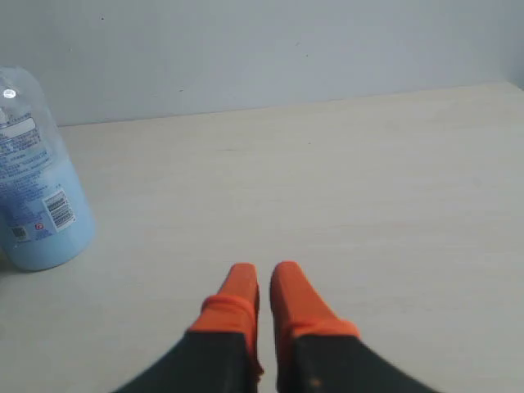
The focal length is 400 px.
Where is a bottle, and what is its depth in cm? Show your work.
Location: (37, 197)
Edges: (47, 105), (47, 268)
Apparent size = 268 - 105 = 163 px
Real size: about 15.8 cm
Distance = focal length * real size / apparent size = 400 * 15.8 / 163 = 38.8 cm
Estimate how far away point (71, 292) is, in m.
0.370
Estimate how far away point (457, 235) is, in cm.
38.5
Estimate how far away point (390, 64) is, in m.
0.650
